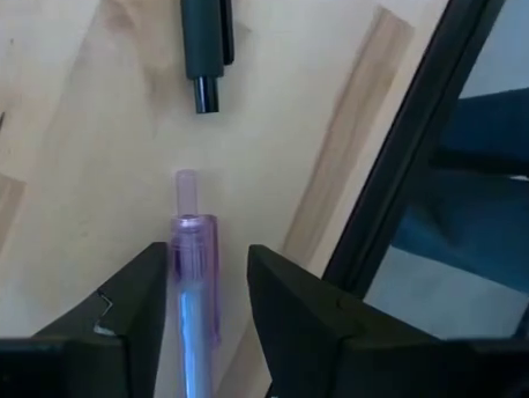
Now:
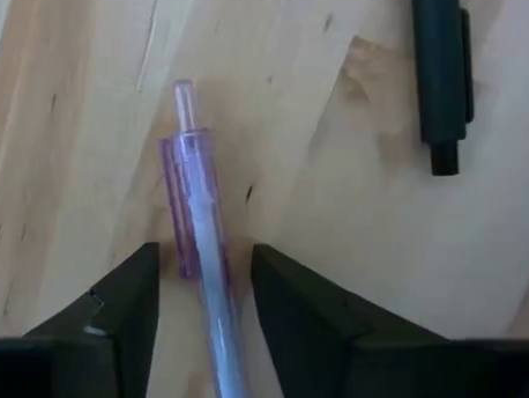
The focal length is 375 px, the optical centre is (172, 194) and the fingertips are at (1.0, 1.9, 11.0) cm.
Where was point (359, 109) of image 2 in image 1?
[125, 38]
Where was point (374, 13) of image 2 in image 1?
out of view
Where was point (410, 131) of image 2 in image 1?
[178, 66]
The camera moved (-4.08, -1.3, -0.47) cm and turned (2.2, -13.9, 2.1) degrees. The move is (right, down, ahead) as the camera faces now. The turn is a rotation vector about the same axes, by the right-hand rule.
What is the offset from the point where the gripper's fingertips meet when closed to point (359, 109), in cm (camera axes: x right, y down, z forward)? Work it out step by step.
Match in image 1: (125, 38)
Lens distortion: small
Corrected for the turn = (125, 38) rotated by (-2.2, 13.9, -2.1) degrees = (211, 55)
Parallax in x = 211 - 359 = -148 px
Pixels from centre = 211 - 172 = 39 px
Depth = (focal length * move right - pixels from centre * move ahead) / parallax = (375 * (-4.08) - 39 * (-0.47)) / (-148) = (-1530 - (-18.33)) / (-148) = -1511.67 / (-148) = 10.2 cm
Right of the camera = (x - centre x) * depth / focal length = (359 - 172) * 10.2 / 375 = 5.1 cm
Down from the camera = (y - centre y) * depth / focal length = (109 - 194) * 10.2 / 375 = -2.3 cm
From the fingertips = (right, down, depth) - fingertips = (5.1, -2.3, 10.2) - (1.0, 1.9, 11.0) = (4.1, -4.2, -0.8) cm
If I closed now, would that point be between the fingertips? no
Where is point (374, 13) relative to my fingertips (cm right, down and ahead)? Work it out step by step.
Match in image 1: out of view, so can't triangulate
Depth ~ 9.6 cm
Right of the camera = (x - centre x) * depth / focal length = (374 - 172) * 9.6 / 375 = 5.2 cm
Down from the camera = (y - centre y) * depth / focal length = (13 - 194) * 9.6 / 375 = -4.6 cm
From the fingertips = (right, down, depth) - fingertips = (5.2, -4.6, 9.6) - (1.0, 1.9, 11.0) = (4.2, -6.5, -1.4) cm
If I closed now, would that point be between the fingertips? no
